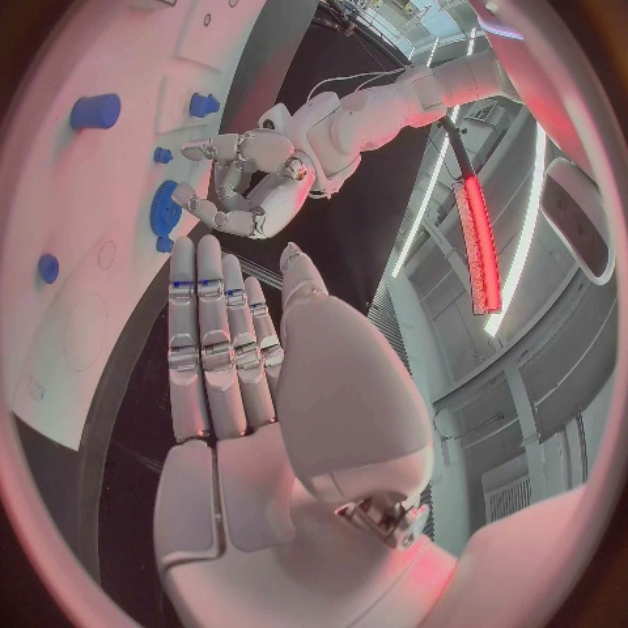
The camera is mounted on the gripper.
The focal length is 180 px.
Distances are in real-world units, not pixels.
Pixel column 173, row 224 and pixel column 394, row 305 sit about 2.25 m from each other.
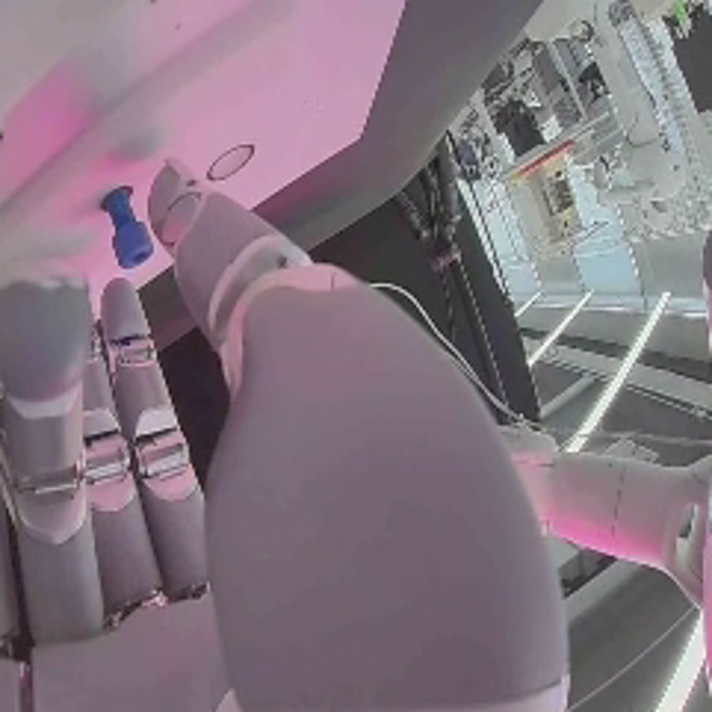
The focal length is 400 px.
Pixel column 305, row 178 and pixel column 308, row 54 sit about 0.15 m from each other.
